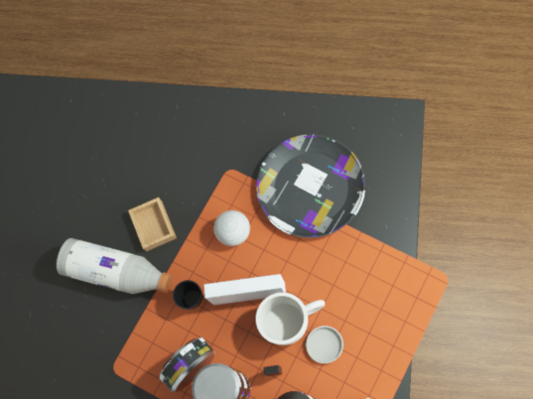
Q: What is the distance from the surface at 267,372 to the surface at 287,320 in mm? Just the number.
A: 96
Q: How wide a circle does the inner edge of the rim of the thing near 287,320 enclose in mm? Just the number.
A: 67
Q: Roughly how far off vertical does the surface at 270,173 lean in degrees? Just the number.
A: 63
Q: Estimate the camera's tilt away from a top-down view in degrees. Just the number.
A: 18
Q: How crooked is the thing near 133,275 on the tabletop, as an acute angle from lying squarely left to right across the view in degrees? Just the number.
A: 16
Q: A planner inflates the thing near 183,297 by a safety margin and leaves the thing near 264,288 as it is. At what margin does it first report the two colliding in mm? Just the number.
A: 9
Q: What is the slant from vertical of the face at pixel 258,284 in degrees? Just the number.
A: 89
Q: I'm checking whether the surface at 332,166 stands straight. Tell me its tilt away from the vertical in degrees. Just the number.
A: 89
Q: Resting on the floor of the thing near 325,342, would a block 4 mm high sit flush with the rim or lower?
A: yes
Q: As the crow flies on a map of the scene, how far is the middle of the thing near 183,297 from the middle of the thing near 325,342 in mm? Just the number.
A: 222
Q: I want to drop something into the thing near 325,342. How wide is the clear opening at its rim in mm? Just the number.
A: 53
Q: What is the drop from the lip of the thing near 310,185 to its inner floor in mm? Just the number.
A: 15
